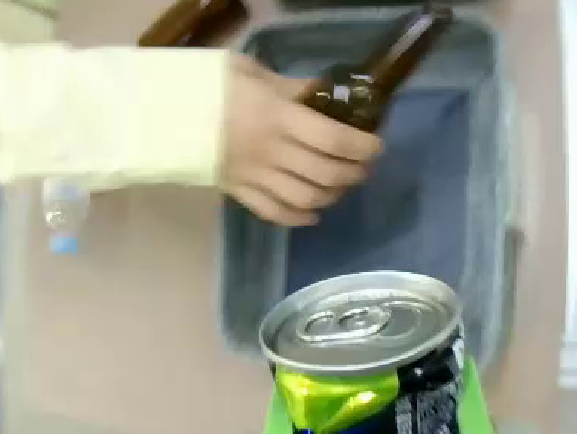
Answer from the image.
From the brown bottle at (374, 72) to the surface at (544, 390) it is 30.9 cm.
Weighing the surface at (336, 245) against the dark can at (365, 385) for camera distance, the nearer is the dark can at (365, 385).
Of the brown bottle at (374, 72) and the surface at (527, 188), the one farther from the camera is the surface at (527, 188).
